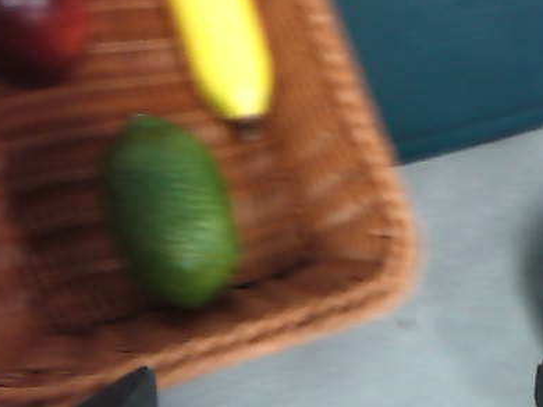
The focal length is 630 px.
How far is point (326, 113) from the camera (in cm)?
30.6
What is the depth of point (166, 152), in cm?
26.6
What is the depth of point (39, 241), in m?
0.29
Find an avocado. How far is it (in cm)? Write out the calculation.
Pixel: (171, 212)
Opposite edges: (131, 123), (210, 301)
Size in the image = sqrt((210 - 131)^2 + (301 - 123)^2) = 195 px
Actual size: about 8.4 cm
Distance = focal length * actual size / size in the image = 630 * 8.4 / 195 = 27.1 cm
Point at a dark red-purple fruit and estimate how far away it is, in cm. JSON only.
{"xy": [6, 2], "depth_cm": 25.4}
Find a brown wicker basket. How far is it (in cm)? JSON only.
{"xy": [352, 230], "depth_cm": 30.3}
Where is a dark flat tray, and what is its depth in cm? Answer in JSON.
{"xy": [476, 20], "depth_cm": 40.5}
